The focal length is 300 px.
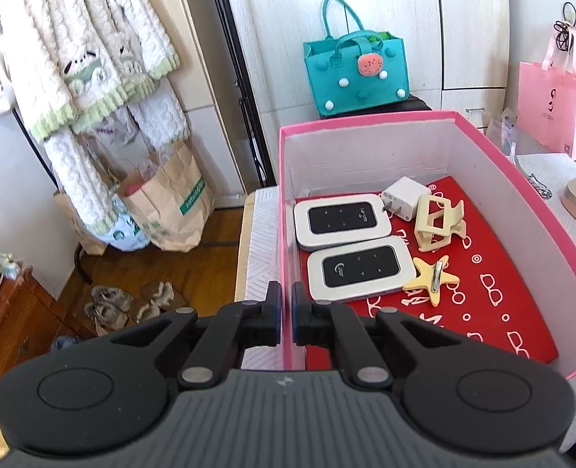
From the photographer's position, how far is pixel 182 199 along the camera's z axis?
1.018 meters

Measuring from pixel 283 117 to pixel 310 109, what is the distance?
10.2cm

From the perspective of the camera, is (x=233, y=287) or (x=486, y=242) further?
(x=233, y=287)

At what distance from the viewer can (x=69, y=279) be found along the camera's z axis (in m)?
1.154

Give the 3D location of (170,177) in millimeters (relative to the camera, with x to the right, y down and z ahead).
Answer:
(-409, -195, 974)

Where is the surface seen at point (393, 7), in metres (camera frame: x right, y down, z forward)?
(0.354, -0.737, 0.733)

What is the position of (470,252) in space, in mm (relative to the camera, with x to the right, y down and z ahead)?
(174, 20, 250)

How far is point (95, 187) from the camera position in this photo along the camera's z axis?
2.340ft

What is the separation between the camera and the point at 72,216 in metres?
1.038

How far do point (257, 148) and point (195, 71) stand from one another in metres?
0.392

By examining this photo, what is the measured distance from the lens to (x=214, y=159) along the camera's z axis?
124.8 centimetres

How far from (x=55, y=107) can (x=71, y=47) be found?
0.582 ft

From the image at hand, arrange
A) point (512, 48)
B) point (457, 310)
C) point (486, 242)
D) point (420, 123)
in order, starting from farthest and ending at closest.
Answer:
point (512, 48) > point (420, 123) > point (486, 242) > point (457, 310)

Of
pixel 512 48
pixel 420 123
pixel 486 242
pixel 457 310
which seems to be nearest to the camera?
pixel 457 310

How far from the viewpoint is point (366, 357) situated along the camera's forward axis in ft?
0.219

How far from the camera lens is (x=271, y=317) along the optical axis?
100 mm

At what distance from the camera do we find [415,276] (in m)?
0.248

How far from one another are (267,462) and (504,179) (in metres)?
0.285

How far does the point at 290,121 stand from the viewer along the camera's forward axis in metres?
1.031

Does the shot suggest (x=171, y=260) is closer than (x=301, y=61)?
No

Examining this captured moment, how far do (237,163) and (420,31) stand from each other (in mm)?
926

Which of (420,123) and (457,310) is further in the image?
(420,123)

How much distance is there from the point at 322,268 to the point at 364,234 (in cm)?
5.6
